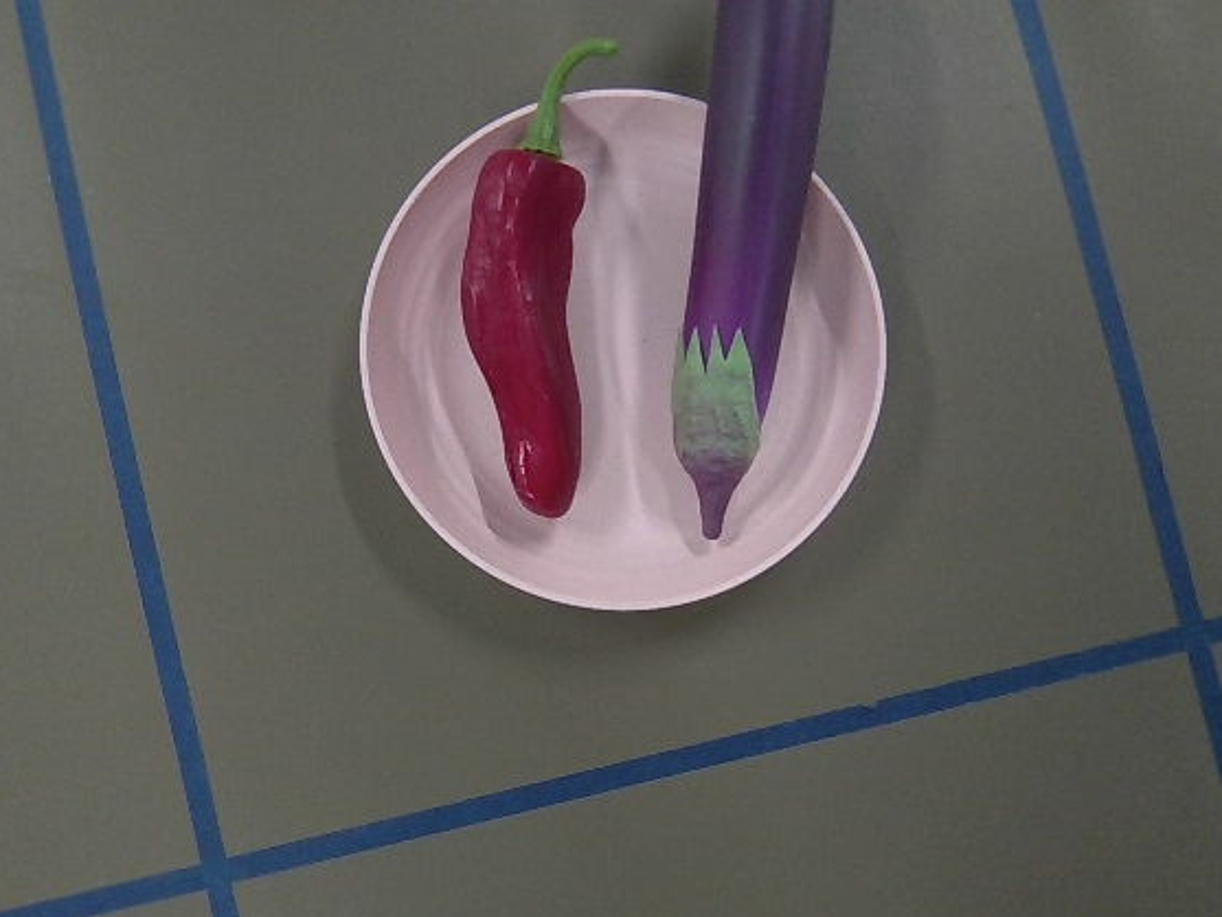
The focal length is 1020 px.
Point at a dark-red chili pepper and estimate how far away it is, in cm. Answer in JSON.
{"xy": [516, 273], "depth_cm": 37.0}
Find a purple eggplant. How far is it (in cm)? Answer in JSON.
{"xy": [771, 42], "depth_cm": 35.2}
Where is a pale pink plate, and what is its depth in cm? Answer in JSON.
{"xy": [628, 549], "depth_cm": 40.3}
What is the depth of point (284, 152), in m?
0.42
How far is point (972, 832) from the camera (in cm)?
40.5
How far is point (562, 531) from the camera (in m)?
0.40
